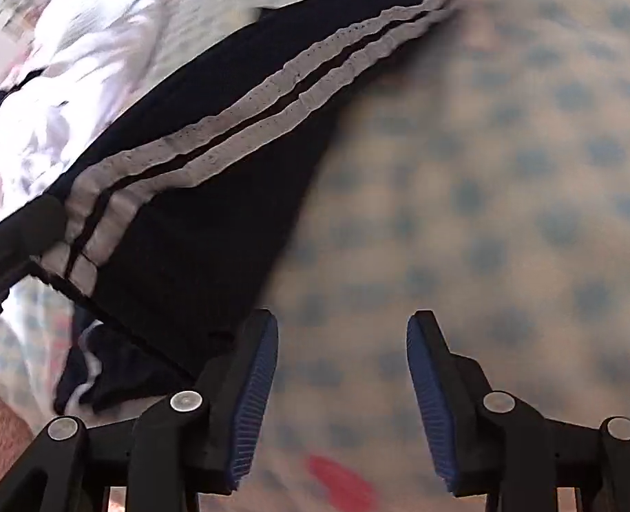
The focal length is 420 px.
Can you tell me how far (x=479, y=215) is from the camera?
0.158m

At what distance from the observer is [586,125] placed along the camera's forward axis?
0.140m

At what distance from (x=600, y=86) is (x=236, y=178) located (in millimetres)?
168

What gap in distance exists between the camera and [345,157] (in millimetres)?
211

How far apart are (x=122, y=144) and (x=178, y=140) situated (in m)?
0.023

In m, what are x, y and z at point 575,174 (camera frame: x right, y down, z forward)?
(0.099, -0.029, 0.137)

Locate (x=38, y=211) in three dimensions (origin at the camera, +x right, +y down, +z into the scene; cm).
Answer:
(-10.7, -1.4, 13.8)

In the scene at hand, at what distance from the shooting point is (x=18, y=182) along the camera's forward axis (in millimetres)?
414

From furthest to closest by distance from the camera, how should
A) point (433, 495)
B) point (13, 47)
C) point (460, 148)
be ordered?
1. point (13, 47)
2. point (460, 148)
3. point (433, 495)

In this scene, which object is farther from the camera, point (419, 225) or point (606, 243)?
point (419, 225)

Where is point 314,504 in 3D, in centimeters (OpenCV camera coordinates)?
(-0.2, 12.4, 18.5)

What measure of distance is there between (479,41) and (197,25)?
1.158 ft

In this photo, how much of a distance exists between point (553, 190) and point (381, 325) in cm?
8.8

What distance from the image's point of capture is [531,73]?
0.531ft

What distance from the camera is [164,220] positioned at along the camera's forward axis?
165 mm

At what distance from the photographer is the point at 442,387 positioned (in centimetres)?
8.5

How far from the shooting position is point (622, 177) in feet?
0.414

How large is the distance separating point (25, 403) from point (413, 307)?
384mm

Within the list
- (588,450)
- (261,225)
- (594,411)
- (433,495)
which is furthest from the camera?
(261,225)

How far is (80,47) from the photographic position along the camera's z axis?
490mm

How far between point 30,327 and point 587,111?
0.463 meters

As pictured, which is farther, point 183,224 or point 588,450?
point 183,224

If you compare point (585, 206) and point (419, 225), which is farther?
point (419, 225)
